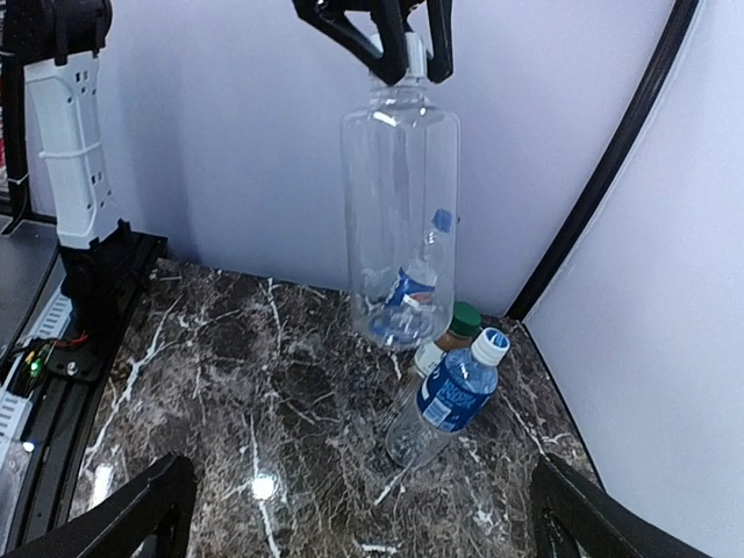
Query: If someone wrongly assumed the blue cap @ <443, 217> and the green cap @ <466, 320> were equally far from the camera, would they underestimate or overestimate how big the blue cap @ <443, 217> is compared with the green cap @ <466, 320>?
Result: overestimate
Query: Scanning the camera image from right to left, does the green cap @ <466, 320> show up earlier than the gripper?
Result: yes
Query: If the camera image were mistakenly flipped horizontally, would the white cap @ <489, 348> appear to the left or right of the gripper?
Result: left
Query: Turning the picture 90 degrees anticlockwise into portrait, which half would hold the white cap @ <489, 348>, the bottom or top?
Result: top
